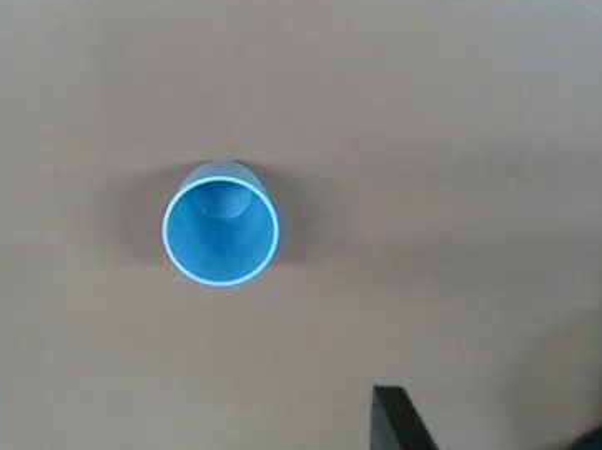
Suppose you drive the end effector forward by 0.18 metres. Would you still come up short of the blue cup at 220,218? Answer: yep
Relative to my fingertips, how far to the side is the blue cup at 220,218? Use a full sentence. Answer: The arm's lateral step to align the jaws with the blue cup at 220,218 is 0.006 metres to the right.
